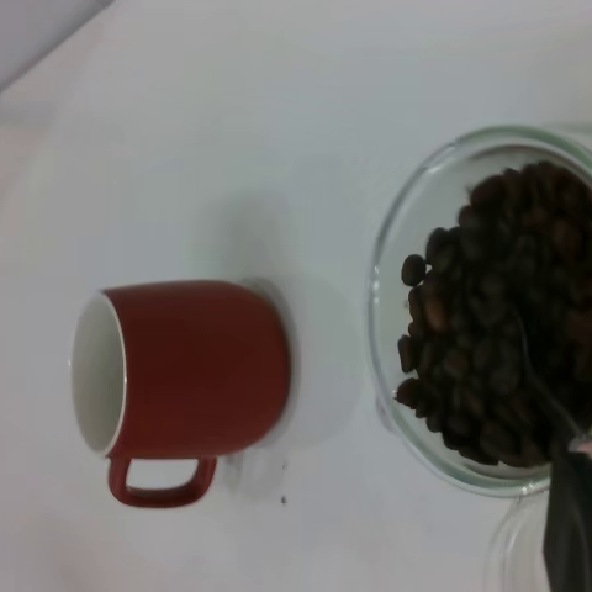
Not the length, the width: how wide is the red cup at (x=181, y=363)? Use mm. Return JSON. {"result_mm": 109}
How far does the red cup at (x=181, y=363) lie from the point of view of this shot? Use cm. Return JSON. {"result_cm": 34.7}
